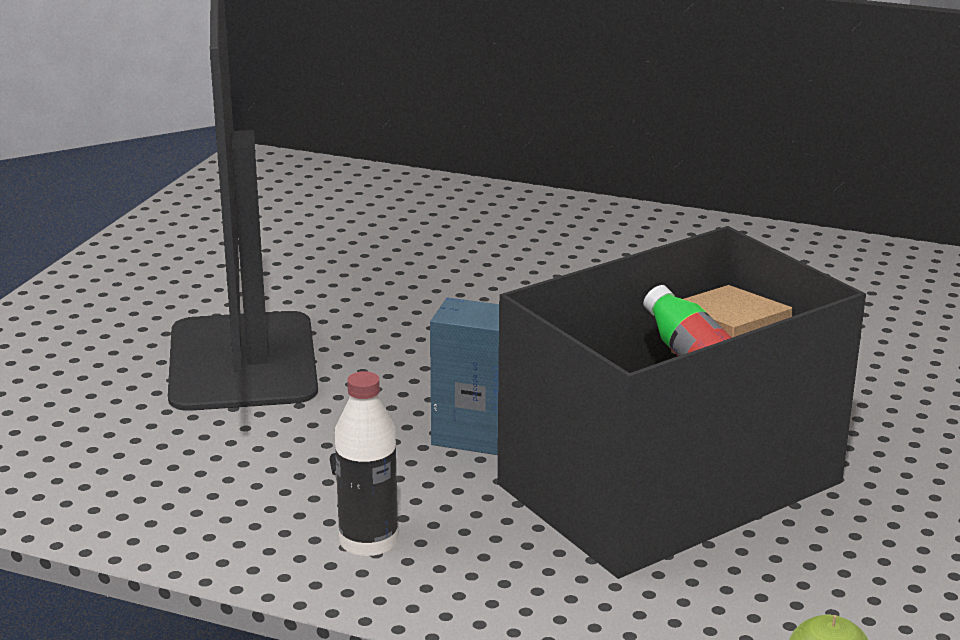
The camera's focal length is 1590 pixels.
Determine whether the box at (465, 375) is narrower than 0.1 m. yep
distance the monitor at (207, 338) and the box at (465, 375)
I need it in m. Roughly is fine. 0.4
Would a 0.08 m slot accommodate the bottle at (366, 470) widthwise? yep
